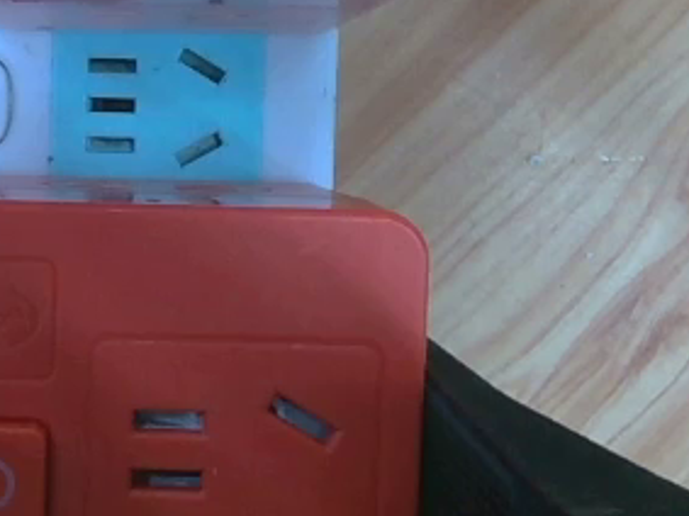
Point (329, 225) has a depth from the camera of 0.111 m.
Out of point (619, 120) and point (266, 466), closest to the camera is point (266, 466).
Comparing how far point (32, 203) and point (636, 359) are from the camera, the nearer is point (32, 203).
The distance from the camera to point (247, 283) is 0.110 m.
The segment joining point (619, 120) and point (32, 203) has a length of 0.134 m.
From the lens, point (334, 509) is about 0.113 m away.
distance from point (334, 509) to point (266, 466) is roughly 0.009 m
